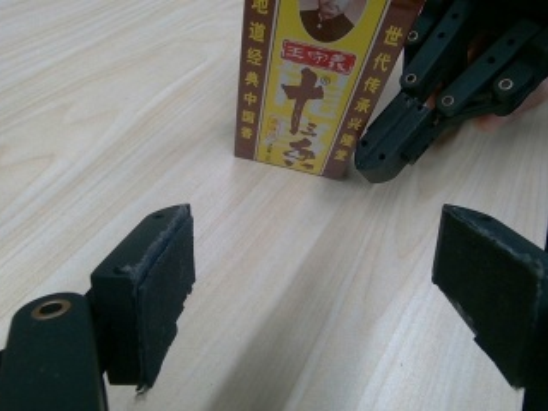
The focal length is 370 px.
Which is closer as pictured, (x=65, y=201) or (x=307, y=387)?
(x=307, y=387)

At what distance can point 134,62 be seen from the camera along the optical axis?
23.1cm

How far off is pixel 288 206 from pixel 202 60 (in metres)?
0.121

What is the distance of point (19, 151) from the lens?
0.182 meters

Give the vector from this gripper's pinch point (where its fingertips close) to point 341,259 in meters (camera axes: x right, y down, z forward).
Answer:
(0.020, 0.018, 0.062)

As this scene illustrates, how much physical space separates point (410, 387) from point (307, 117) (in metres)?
0.123

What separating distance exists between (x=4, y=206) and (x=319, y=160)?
0.482ft

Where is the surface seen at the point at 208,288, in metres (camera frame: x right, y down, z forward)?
(-0.028, 0.035, 0.158)

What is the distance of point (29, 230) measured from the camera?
0.529 ft

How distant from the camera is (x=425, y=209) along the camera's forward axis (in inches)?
7.83

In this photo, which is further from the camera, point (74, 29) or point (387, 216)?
point (74, 29)

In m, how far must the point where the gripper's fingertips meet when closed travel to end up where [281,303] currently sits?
0.058

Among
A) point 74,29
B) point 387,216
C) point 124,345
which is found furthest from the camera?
point 74,29

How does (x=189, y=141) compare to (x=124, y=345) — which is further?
(x=189, y=141)

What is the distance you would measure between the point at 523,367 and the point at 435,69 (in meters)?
0.140

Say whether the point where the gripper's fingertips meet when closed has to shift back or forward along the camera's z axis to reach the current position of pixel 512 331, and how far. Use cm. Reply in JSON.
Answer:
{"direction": "back", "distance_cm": 4.3}

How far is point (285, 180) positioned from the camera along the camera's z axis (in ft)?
0.644

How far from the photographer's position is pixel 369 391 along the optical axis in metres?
0.144

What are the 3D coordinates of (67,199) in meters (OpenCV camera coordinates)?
(-0.094, -0.003, 0.172)

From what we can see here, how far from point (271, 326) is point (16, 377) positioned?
11.1 centimetres

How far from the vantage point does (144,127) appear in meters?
0.203

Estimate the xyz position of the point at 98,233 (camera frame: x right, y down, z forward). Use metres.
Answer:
(-0.077, 0.012, 0.165)

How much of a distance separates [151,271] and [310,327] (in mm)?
100

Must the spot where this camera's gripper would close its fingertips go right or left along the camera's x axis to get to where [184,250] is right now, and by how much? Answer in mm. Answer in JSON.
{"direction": "left", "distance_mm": 34}

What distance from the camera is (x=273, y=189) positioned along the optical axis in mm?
192

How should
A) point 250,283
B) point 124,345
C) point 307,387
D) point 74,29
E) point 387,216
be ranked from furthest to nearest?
point 74,29 > point 387,216 > point 250,283 > point 307,387 > point 124,345

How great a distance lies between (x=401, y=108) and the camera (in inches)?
6.50
